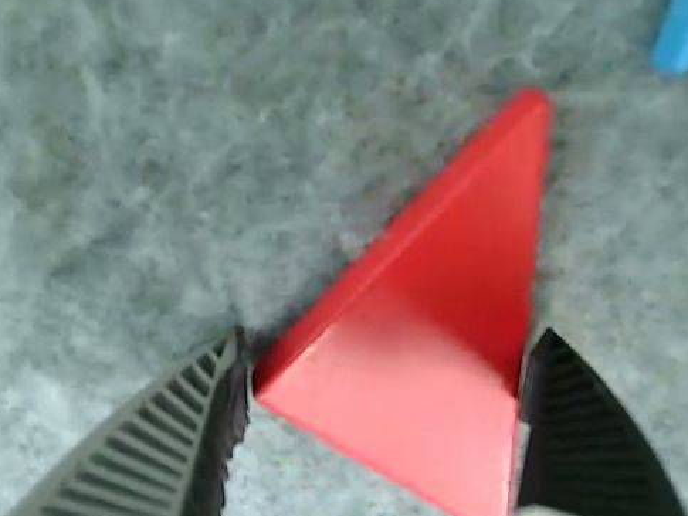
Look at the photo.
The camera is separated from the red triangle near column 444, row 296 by 10.2 centimetres.
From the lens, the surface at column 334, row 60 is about 8.8 centimetres away.
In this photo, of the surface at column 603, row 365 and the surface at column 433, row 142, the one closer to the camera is the surface at column 433, row 142.
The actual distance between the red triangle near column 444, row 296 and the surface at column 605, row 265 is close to 3.1 centimetres.
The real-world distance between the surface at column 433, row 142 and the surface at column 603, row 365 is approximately 5.9 centimetres.
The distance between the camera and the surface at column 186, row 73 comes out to 8.5 centimetres.
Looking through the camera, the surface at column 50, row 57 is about 8.2 centimetres away.
